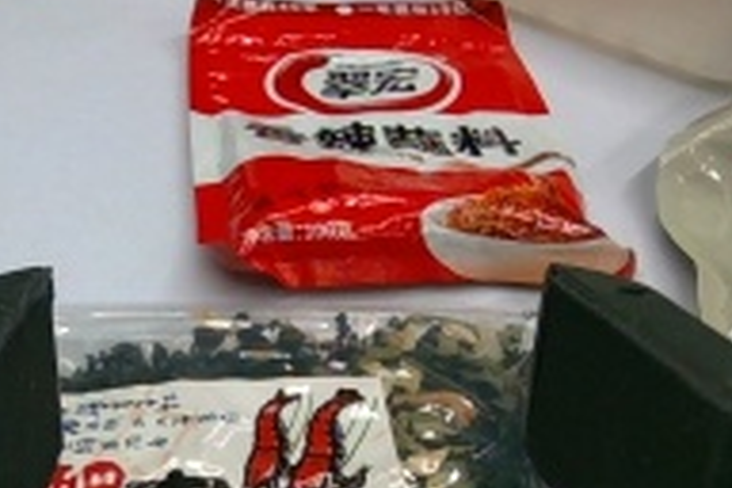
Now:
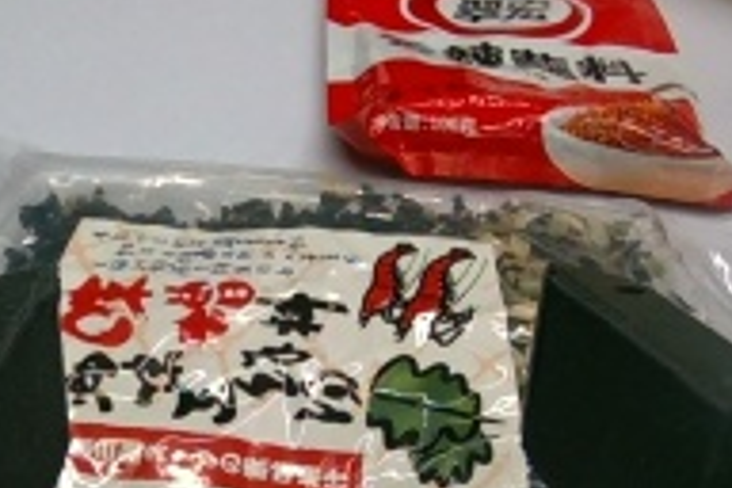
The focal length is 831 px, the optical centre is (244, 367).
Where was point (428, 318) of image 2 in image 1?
[318, 487]
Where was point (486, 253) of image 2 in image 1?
[374, 391]
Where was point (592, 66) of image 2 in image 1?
[467, 138]
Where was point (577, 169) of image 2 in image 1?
[463, 263]
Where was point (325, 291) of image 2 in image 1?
[203, 464]
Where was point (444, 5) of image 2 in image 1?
[310, 82]
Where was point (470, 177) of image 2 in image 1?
[354, 283]
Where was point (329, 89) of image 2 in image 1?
[197, 194]
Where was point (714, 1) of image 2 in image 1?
[579, 51]
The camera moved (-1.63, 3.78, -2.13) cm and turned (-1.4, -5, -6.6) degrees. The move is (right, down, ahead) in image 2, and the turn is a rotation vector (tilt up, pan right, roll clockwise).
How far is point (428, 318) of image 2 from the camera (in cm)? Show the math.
In image 1: (318, 487)
Lens distortion: small
Without the rotation = (318, 487) rotated by (1.4, 5, 6.6) degrees = (378, 480)
Shift in y = 480 − 318 = 162 px
Pixels from centre = 480 − 367 = 113 px
Depth = (focal length × move down − pixels from centre × move ahead) / shift = (831 × 3.78 − 113 × (-2.13)) / 162 = (3141.18 − (-240.69)) / 162 = 3381.87 / 162 = 20.9 cm
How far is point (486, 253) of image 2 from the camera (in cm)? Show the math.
In image 1: (374, 391)
Lens distortion: small
Without the rotation = (374, 391) rotated by (1.4, 5, 6.6) degrees = (447, 390)
Shift in y = 390 − 253 = 137 px
Pixels from centre = 390 − 367 = 23 px
Depth = (focal length × move down − pixels from centre × move ahead) / shift = (831 × 3.78 − 23 × (-2.13)) / 137 = (3141.18 − (-48.99)) / 137 = 3190.17 / 137 = 23.3 cm
